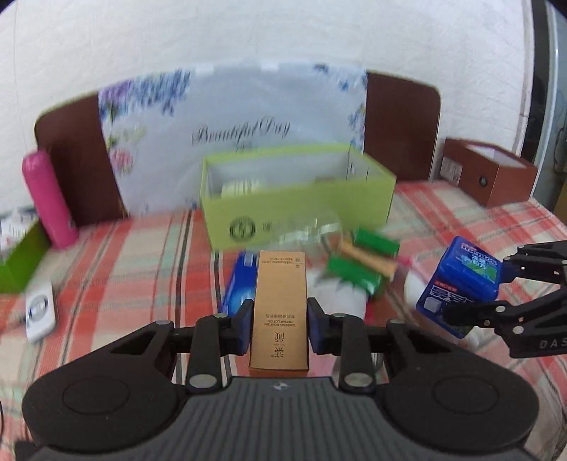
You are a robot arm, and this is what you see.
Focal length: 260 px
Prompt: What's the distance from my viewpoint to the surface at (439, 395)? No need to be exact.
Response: approximately 0.05 meters

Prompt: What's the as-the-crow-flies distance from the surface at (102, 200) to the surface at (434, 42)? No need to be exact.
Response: approximately 0.79 meters

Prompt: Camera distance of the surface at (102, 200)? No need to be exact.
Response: approximately 0.42 meters

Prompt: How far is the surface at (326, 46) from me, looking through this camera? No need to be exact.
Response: approximately 0.38 meters

